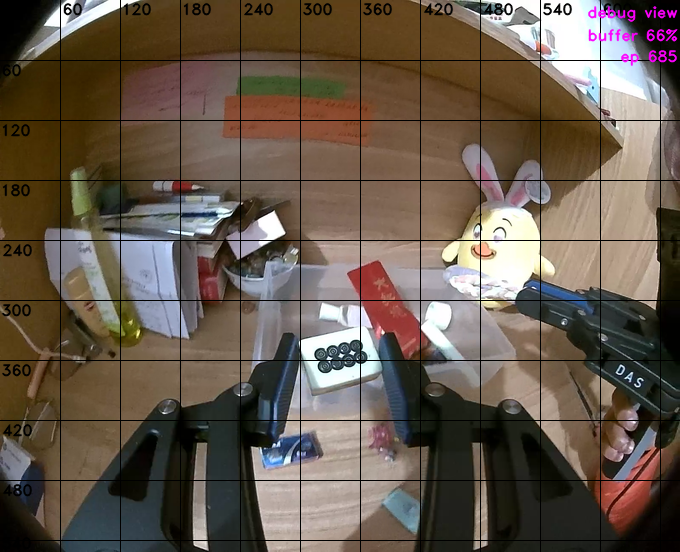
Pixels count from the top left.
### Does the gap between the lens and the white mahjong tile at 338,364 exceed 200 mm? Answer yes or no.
no

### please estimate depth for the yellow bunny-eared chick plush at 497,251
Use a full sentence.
From where the picture was taken, the yellow bunny-eared chick plush at 497,251 is about 348 mm away.

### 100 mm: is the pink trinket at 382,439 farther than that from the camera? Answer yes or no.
yes

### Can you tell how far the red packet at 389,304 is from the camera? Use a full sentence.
The distance from the camera to the red packet at 389,304 is 307 mm.

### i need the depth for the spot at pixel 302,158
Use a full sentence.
From where the picture was taken, the spot at pixel 302,158 is about 347 mm away.

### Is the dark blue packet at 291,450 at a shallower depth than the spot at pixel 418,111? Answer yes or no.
yes

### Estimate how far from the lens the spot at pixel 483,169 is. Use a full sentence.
The camera sees the spot at pixel 483,169 at a depth of 369 mm.

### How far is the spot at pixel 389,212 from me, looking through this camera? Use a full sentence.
The estimated depth of the spot at pixel 389,212 from the camera is 422 mm.

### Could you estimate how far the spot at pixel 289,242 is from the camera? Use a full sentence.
From the lens, the spot at pixel 289,242 is about 387 mm away.

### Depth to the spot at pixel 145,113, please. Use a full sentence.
Looking through the camera, the spot at pixel 145,113 is about 245 mm away.

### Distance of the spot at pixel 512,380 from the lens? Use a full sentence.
Seen from the camera, the spot at pixel 512,380 lies at a depth of 280 mm.

